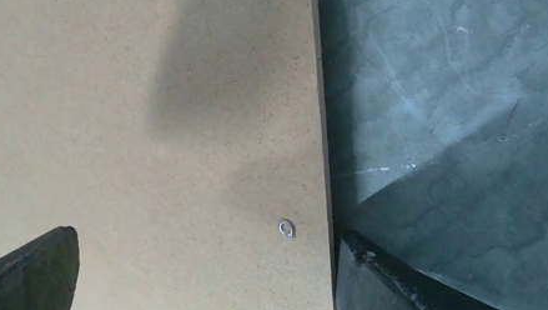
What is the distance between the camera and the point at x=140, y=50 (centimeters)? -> ~15.5 centimeters
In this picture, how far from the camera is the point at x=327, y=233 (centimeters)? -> ~14.5 centimeters
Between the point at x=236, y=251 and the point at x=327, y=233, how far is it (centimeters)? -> ~3.7 centimeters
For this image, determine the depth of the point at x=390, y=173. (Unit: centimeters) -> ~13.3 centimeters
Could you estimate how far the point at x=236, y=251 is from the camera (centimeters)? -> ~17.0 centimeters
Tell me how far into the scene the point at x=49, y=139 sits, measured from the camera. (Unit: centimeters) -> ~21.5 centimeters
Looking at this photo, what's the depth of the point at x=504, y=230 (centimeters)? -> ~12.0 centimeters
